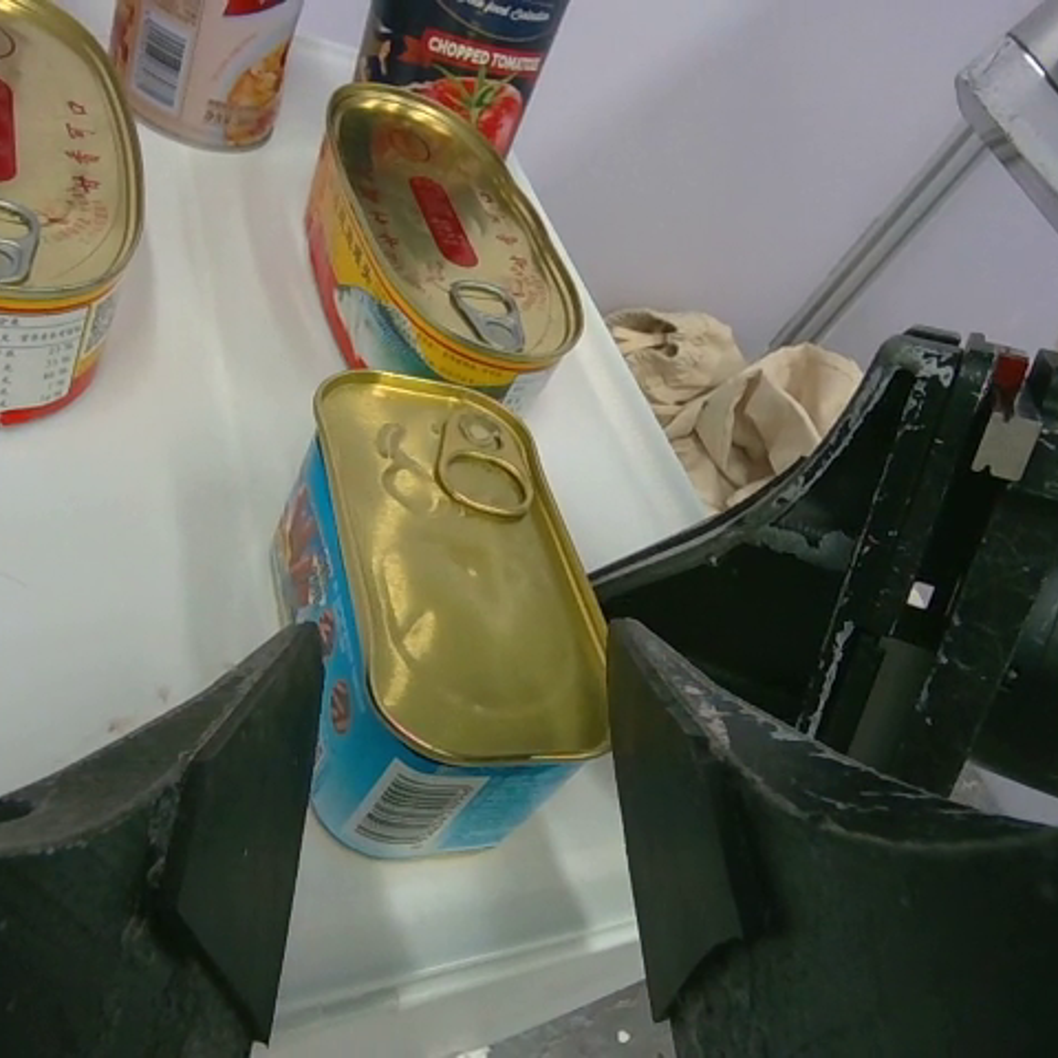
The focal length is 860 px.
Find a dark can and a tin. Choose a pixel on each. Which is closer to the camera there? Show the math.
Dark can: at (472, 56), depth ≈ 32.1 cm
Tin: at (424, 549), depth ≈ 16.7 cm
Comparison: 16.7 < 32.1
Closer to the camera: tin
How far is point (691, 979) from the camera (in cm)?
9.1
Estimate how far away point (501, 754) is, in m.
0.144
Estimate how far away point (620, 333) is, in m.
0.815
